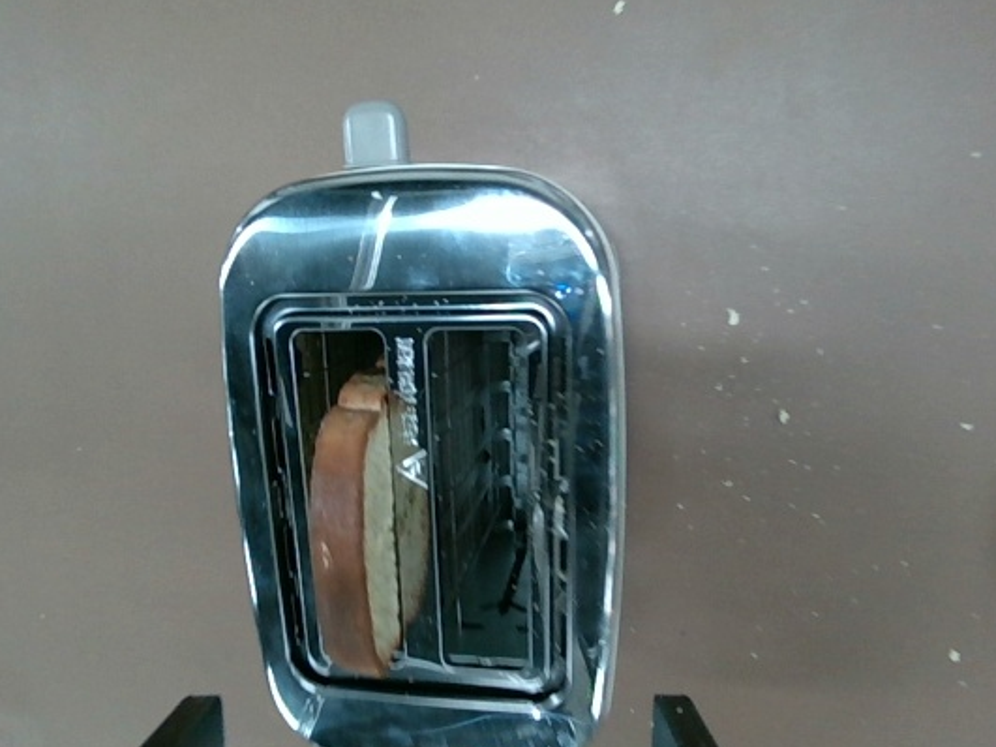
Q: Disregarding distance from the camera, which is smaller: the toaster or the bread?
A: The bread
Q: Relative to the photo, should the toaster be pushed down or up so it arrives at the bread?
A: Down
